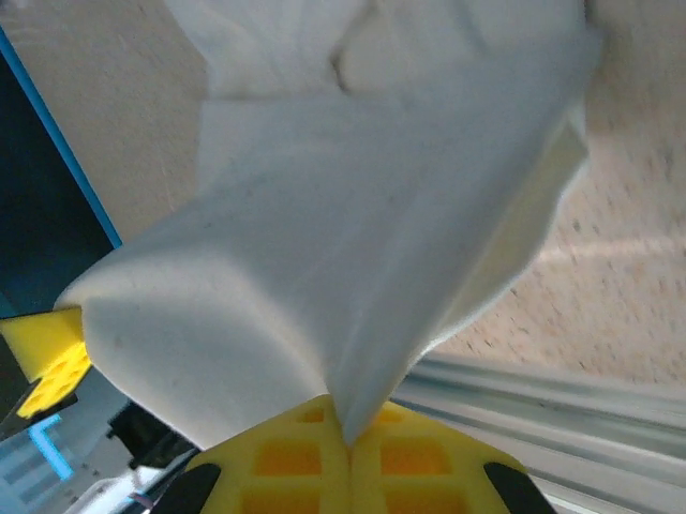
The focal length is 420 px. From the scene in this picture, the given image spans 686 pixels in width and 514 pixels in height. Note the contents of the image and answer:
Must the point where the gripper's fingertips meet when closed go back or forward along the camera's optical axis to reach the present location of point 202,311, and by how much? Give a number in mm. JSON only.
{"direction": "forward", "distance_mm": 90}

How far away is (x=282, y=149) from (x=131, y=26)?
8.62 inches

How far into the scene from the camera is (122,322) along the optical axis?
0.206 meters

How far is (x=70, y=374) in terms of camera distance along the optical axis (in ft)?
0.765

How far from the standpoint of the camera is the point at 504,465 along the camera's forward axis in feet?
0.204

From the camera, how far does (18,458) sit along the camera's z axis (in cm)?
64.3

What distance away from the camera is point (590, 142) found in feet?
0.523

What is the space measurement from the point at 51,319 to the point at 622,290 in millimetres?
275

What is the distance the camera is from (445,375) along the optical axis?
28.1 centimetres

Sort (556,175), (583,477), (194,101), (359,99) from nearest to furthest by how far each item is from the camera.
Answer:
(556,175)
(359,99)
(583,477)
(194,101)

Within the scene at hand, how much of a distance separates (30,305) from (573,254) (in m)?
0.795

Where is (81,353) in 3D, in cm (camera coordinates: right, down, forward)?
(-14.5, 5.1, 22.9)

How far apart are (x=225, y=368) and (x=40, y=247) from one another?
2.288 ft

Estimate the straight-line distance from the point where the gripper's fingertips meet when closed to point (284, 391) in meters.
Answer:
0.063

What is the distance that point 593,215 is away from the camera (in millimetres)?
171

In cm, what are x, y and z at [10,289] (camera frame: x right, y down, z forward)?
(-53.5, 4.5, 66.4)

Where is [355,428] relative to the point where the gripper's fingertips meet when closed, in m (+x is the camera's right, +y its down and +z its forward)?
(0.000, -0.005, -0.020)

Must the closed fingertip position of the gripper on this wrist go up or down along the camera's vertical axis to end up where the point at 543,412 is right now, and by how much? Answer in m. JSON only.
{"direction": "down", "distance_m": 0.052}

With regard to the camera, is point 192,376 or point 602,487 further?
point 602,487

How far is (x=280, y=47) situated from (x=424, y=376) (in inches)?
9.17

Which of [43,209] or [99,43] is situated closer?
[99,43]

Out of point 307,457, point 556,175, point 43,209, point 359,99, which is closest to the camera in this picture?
point 307,457

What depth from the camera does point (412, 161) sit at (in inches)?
7.33

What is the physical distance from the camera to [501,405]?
0.847 ft

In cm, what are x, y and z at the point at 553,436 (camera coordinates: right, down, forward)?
(12.1, 10.1, 24.1)

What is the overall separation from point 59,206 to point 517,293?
30.22 inches

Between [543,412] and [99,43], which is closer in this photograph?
[543,412]
